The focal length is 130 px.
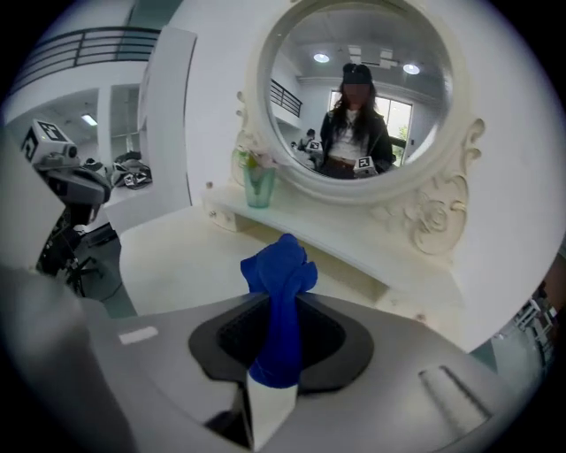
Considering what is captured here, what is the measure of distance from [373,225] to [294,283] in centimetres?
26.0

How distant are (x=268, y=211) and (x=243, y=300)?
251mm

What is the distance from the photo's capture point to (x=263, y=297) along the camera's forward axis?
94 millimetres

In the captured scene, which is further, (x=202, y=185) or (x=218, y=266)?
(x=202, y=185)

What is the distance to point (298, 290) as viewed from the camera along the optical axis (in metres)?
0.10

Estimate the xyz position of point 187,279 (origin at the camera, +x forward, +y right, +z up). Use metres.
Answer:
(0.230, -0.196, -0.109)

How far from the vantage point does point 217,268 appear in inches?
10.54

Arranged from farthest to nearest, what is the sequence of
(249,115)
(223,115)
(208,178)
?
1. (208,178)
2. (223,115)
3. (249,115)

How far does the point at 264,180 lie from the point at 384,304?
35.7cm

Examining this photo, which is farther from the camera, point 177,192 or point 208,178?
point 177,192

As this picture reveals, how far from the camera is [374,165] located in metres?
0.25

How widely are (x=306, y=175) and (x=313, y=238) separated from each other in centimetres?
15.5

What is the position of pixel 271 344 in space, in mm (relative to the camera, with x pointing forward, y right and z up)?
(87, -9, -96)

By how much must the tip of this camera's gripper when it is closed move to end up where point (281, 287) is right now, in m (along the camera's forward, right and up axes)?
(-0.007, 0.006, 0.005)

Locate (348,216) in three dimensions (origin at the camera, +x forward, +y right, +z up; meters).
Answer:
(0.293, 0.152, 0.023)

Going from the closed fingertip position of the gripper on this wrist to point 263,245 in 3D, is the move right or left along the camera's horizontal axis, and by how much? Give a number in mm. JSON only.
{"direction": "left", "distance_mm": 45}

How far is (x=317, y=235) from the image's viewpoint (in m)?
0.26

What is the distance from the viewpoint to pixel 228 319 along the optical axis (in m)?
0.06

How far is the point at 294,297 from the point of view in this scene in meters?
0.10

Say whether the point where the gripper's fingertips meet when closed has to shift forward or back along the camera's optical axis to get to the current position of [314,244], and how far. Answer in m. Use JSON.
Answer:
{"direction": "forward", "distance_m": 0.135}

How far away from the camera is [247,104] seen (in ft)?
0.99

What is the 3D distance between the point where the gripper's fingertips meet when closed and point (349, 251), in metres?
0.17

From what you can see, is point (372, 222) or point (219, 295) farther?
point (372, 222)

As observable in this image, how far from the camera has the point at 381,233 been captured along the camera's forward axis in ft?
0.86

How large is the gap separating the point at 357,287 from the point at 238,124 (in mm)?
562

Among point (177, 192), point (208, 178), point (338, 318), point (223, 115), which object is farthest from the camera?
point (177, 192)

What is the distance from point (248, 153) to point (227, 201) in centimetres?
14.4
